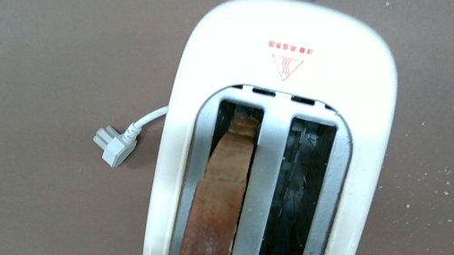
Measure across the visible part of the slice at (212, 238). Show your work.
Physical size ≈ 1.8 cm
Endpoints: (186, 232), (232, 243)
Apparent size = √((232 - 186)² + (243 - 232)²) = 47 px
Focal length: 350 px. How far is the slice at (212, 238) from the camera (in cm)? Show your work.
Depth = focal length · physical size / apparent size = 350 · 1.8 / 47 = 13.4 cm
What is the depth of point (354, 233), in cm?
19.8
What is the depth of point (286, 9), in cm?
18.5
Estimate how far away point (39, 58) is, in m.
0.368
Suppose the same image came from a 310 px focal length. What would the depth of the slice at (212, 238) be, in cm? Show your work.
Depth = focal length · physical size / apparent size = 310 · 1.8 / 47 = 11.9 cm
